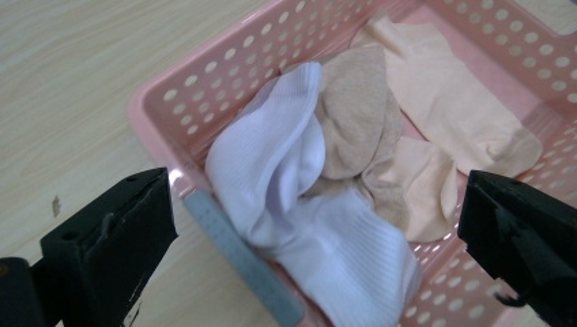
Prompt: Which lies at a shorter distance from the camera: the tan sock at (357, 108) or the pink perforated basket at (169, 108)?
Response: pink perforated basket

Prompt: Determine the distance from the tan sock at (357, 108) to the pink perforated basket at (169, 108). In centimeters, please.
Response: 13.3

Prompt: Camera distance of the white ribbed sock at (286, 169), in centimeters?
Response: 18.6

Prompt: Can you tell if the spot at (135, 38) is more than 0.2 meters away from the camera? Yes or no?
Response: Yes

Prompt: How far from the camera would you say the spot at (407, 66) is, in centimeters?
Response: 26.5

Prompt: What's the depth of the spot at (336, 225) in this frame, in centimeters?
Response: 18.4

